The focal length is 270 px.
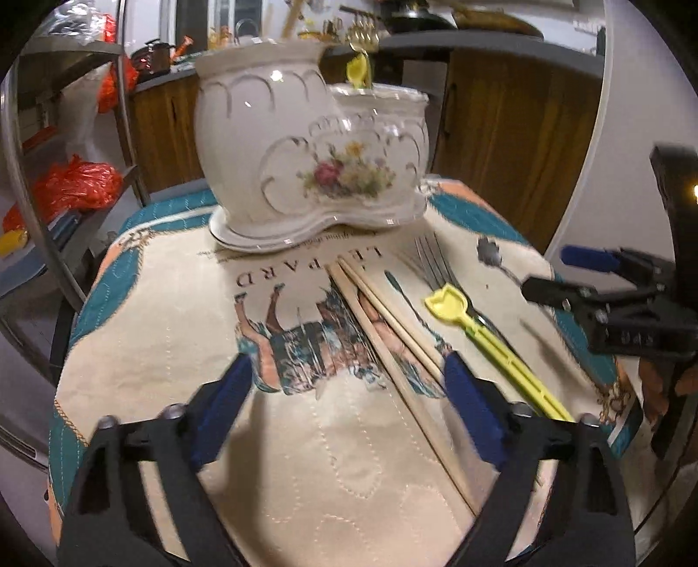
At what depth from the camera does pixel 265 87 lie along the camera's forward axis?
109 millimetres

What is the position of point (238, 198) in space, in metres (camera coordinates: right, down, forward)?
(-0.068, -0.055, 0.154)

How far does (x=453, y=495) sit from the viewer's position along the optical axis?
0.280 feet

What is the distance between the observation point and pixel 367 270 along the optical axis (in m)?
0.192

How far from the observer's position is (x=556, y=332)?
0.497 ft

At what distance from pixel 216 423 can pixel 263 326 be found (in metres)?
0.083

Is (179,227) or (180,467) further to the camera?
(179,227)

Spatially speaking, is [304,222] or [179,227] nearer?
[304,222]

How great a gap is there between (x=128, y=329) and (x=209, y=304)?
2.59 inches

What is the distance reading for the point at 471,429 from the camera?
0.077 m

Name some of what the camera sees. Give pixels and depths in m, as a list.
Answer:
- yellow plastic utensil (480, 332): 0.147 m
- steel fork (432, 262): 0.202 m

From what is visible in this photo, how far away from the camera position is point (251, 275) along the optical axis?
0.182 meters

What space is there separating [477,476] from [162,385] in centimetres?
16.8

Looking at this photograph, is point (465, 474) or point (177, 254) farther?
point (177, 254)

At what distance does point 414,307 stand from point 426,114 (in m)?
0.659

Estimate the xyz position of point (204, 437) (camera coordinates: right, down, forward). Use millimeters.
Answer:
(-42, 45, 62)

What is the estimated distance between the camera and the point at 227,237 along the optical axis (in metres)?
0.179

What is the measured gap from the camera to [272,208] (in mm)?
163
